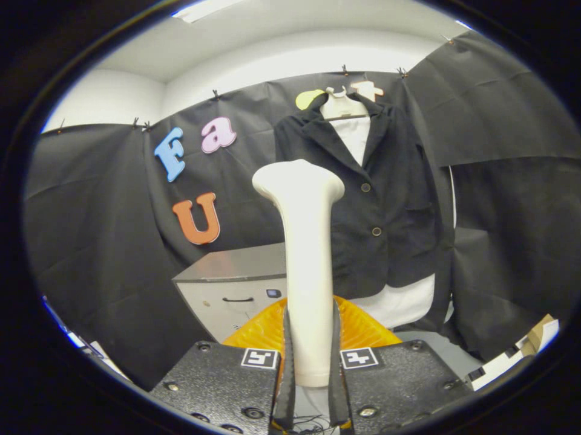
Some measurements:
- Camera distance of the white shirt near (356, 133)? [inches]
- about 18.7 in
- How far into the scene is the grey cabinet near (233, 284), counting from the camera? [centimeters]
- about 58.5 cm
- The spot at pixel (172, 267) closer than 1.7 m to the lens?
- yep
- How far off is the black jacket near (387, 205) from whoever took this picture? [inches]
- about 18.6 in
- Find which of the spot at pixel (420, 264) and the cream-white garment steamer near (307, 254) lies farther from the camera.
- the spot at pixel (420, 264)
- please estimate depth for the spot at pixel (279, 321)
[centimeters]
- about 10.3 cm
